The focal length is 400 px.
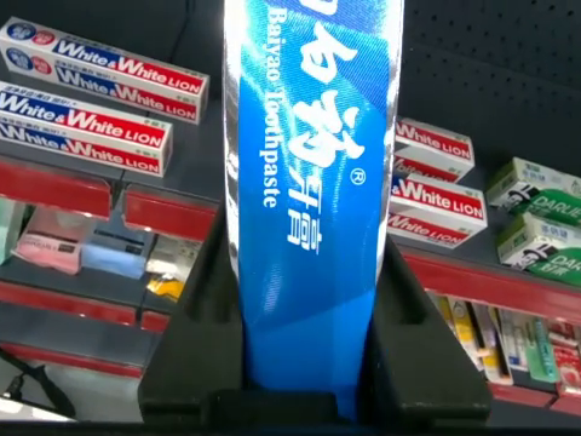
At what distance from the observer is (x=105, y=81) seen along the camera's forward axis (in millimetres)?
403

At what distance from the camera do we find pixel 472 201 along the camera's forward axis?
414 mm

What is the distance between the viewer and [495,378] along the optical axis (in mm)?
845

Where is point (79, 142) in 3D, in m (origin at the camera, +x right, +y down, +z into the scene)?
(-0.198, -0.070, 0.355)

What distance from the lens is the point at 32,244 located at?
69.2 centimetres

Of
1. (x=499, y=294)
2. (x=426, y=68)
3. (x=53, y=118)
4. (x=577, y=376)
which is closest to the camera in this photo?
(x=53, y=118)

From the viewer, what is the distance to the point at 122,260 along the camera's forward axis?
72.3 centimetres

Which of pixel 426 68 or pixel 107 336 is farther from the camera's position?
pixel 107 336

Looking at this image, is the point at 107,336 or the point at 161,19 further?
the point at 107,336

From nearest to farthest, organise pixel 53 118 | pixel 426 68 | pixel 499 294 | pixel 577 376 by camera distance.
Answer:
1. pixel 53 118
2. pixel 499 294
3. pixel 426 68
4. pixel 577 376

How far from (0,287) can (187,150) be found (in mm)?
538

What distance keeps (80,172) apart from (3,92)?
0.096 m

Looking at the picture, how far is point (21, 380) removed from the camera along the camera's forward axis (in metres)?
0.993

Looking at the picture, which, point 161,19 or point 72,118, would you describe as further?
point 161,19

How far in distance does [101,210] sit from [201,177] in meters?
0.106

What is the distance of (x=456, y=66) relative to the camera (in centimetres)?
58.7

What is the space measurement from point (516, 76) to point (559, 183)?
0.642 ft

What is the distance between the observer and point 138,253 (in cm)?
73.2

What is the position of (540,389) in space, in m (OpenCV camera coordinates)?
(0.508, 0.352, 0.866)

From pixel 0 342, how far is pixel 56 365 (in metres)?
0.155

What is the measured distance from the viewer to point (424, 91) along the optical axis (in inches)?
23.52

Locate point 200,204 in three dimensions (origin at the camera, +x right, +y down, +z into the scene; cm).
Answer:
(-9.1, -1.3, 38.7)

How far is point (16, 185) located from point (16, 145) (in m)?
0.039
